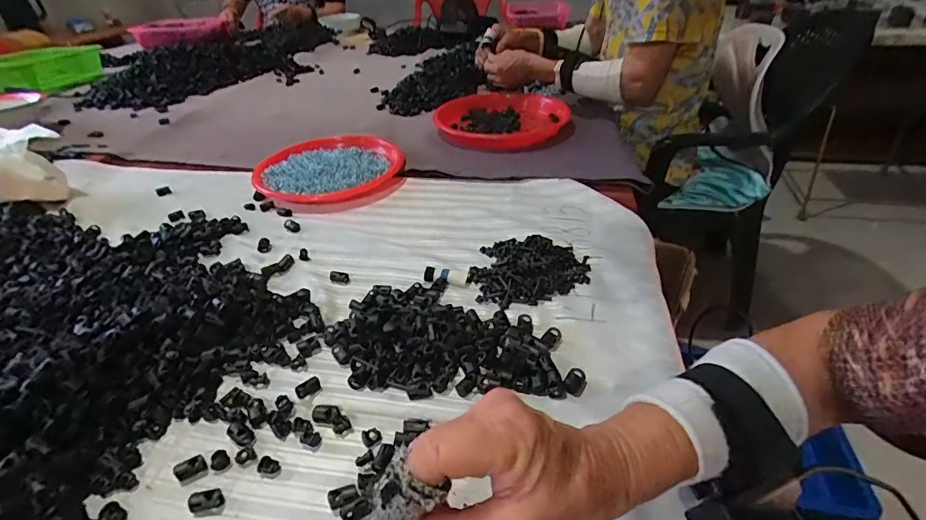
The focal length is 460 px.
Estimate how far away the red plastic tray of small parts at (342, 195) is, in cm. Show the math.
Edge pixels: (251, 184), (406, 164)
Real span ≈ 23.7 cm
Apparent span = √((406 − 251)² + (184 − 164)²) = 156 px
Distance = focal length × real span / apparent span = 460 × 23.7 / 156 = 69.9 cm
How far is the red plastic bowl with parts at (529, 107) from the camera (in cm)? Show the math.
Edge pixels: (432, 116), (570, 121)
Real span ≈ 23.9 cm
Apparent span = √((570 − 432)² + (121 − 116)²) = 138 px
Distance = focal length × real span / apparent span = 460 × 23.9 / 138 = 79.7 cm
